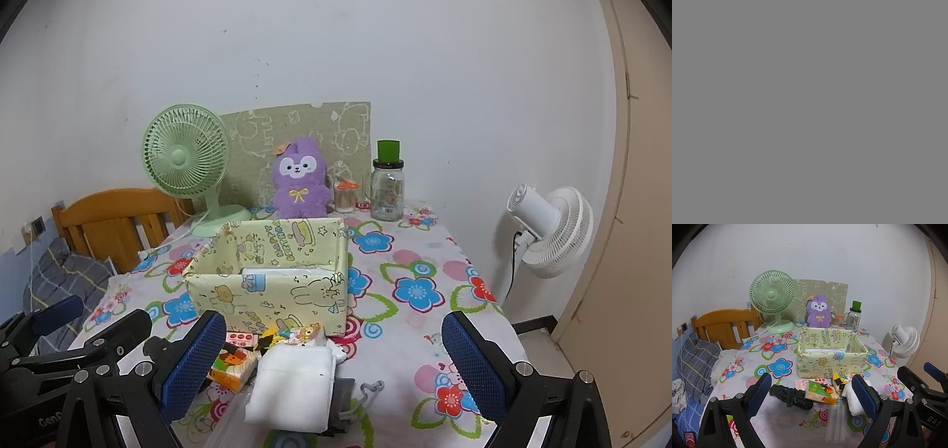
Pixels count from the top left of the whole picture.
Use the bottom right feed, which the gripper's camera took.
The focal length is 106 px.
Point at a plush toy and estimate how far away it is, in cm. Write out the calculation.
Position in the image: (818, 312)
Opposite edges: (806, 312), (829, 311)
Size in pixels = sqrt((829 - 806)^2 + (312 - 311)^2) = 23 px
True size ≈ 13.4 cm
Depth = focal length * true size / size in pixels = 106 * 13.4 / 23 = 61.8 cm
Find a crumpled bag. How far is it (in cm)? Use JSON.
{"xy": [791, 396], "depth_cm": 22.0}
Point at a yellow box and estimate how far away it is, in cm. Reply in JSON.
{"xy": [827, 362], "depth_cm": 26.1}
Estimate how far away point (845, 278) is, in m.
0.558
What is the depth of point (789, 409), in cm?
21.7
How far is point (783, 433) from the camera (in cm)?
16.1
